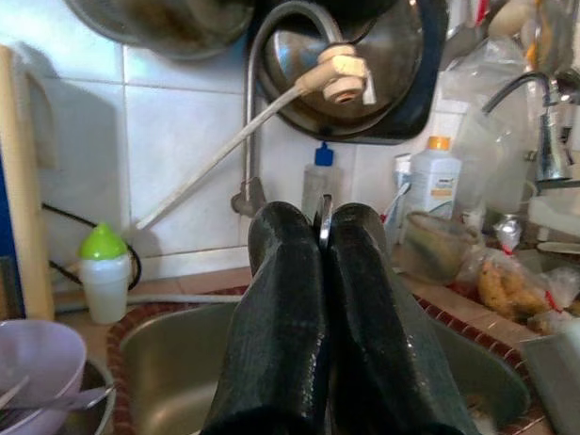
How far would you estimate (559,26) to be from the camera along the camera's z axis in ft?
2.479

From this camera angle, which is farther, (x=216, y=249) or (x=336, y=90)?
(x=216, y=249)

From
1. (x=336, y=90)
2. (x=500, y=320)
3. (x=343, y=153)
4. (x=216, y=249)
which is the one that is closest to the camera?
(x=336, y=90)

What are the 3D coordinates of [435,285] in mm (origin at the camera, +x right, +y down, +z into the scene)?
(236, 111, 616)

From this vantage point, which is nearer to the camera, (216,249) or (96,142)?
(96,142)

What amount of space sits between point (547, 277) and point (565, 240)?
45.7cm

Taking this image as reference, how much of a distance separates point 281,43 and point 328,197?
477mm

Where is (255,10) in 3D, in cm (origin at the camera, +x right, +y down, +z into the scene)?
(-4.3, -25.9, 47.1)

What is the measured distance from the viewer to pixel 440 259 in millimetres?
610

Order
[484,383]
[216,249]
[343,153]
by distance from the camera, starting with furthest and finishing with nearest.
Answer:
1. [343,153]
2. [216,249]
3. [484,383]

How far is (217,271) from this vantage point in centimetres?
60.6

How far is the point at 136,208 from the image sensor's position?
0.525 metres

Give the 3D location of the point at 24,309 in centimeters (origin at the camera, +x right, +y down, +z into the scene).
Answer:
(-23.9, 8.3, 34.0)

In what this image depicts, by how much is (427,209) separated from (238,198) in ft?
1.213

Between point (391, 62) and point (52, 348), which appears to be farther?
point (391, 62)

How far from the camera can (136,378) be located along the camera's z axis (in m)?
0.434

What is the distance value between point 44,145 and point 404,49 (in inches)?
19.74

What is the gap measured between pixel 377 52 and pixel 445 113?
30.3 centimetres

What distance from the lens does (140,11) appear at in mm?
395

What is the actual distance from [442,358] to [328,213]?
4.2 centimetres

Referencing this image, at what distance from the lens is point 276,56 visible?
521 millimetres

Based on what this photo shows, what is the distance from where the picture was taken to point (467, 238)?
606mm

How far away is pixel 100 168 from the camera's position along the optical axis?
19.30 inches
